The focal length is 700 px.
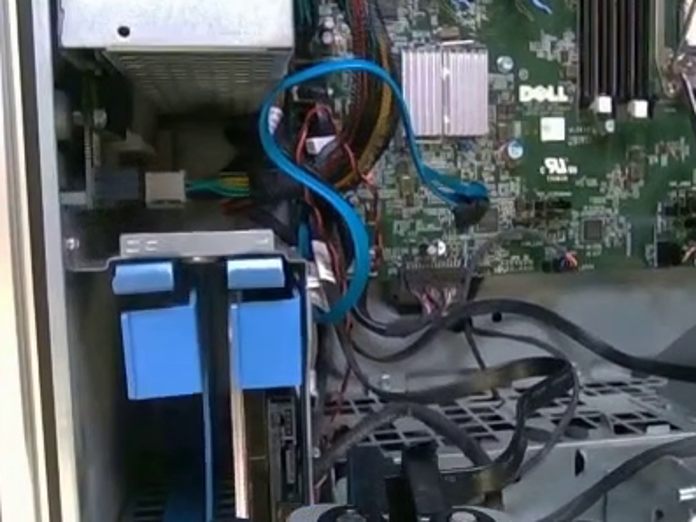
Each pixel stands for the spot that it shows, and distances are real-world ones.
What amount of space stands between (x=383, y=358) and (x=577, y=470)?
0.370 ft

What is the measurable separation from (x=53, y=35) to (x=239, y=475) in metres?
0.139

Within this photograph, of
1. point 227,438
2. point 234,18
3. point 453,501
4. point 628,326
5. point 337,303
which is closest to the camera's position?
point 453,501

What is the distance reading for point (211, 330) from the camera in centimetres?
21.9

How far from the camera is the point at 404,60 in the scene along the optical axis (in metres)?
0.336

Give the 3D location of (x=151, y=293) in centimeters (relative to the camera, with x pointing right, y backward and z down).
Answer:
(-5.8, -20.2, 1.0)

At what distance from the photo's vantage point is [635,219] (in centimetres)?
37.6

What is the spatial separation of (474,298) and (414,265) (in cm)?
4.1

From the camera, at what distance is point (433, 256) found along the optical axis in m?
0.354

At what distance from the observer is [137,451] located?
1.030 feet

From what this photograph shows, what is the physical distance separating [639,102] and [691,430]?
0.159 metres

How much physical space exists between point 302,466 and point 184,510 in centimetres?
8.6

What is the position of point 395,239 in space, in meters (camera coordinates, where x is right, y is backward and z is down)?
(0.024, -0.351, -0.011)

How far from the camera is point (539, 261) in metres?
0.366

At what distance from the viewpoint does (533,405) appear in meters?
0.330

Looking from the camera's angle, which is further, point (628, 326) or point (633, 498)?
point (628, 326)

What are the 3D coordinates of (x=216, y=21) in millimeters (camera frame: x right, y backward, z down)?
(-36, -187, -65)

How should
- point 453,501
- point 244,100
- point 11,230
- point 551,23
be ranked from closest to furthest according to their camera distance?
point 453,501, point 244,100, point 11,230, point 551,23

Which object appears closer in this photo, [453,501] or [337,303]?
[453,501]

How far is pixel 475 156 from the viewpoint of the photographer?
0.355 meters

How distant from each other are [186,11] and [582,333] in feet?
0.907

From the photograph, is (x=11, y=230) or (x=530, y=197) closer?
(x=11, y=230)

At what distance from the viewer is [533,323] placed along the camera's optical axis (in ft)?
1.249
